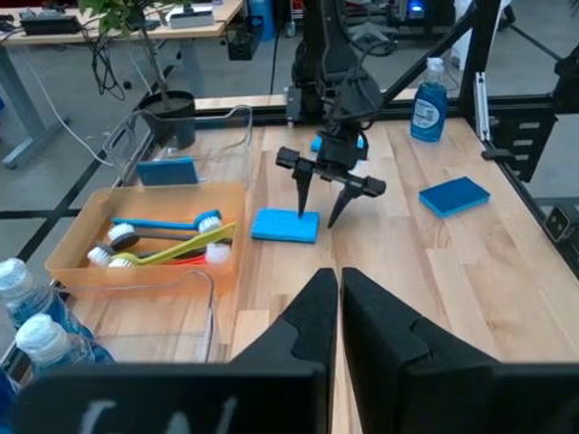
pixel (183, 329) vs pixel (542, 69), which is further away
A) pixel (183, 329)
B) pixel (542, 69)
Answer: B
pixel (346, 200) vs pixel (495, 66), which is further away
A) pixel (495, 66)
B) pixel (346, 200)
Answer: A
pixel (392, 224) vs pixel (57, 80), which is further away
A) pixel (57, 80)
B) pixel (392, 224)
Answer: A
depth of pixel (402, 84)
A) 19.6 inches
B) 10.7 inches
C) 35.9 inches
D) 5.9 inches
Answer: C
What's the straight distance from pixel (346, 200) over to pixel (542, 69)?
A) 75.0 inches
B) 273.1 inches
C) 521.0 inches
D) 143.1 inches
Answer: D
